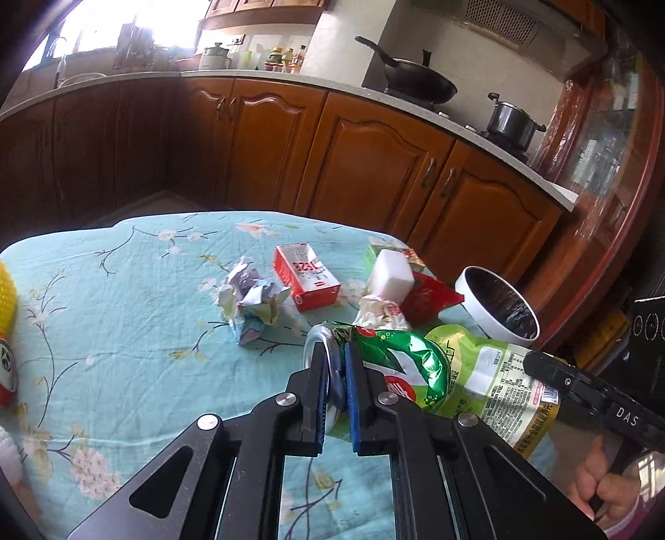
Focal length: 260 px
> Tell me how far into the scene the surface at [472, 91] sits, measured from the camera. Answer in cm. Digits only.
89.5
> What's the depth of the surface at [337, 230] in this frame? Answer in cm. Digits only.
48.3
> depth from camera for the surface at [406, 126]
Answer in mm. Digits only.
742
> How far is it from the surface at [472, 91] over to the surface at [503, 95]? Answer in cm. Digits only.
17.6
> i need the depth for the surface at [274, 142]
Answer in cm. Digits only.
96.8
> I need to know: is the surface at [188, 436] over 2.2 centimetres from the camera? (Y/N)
Y.
